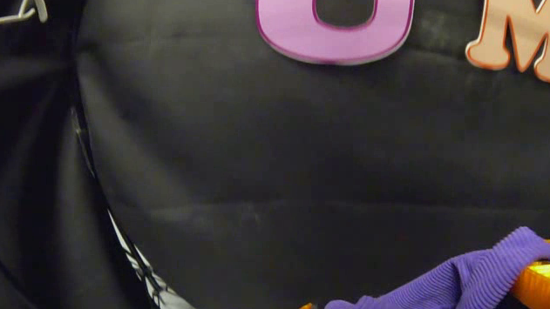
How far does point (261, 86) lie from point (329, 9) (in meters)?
0.19

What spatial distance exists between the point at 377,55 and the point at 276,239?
0.45m

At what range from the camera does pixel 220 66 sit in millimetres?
448

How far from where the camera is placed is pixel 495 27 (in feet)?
1.10

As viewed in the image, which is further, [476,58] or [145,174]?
[145,174]

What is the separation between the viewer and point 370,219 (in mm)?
539

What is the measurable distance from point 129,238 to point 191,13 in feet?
1.73

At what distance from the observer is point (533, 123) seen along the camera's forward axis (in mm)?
415

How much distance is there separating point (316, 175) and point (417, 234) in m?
0.30

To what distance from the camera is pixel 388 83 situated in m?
0.43

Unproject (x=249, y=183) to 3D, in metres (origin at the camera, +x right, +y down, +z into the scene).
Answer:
(-0.048, 0.060, 0.516)

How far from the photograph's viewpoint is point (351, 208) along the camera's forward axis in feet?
1.73

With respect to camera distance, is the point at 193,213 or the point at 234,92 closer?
the point at 234,92

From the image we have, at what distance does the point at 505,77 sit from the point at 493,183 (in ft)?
0.92

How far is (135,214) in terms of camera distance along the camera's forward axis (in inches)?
20.36

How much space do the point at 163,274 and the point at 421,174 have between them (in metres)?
0.65

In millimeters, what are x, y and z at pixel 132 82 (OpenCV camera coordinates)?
(-267, -155, 452)

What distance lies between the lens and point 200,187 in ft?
1.69

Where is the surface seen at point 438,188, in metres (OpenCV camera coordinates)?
(0.338, 0.075, 0.502)

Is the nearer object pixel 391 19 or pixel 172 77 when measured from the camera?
pixel 391 19

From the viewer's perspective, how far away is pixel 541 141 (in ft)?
1.41
